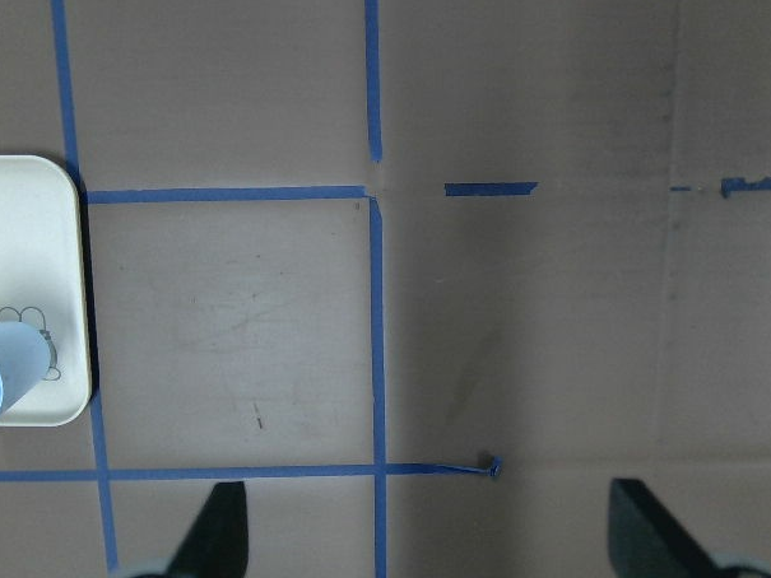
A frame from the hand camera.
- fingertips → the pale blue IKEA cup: 39.8 centimeters
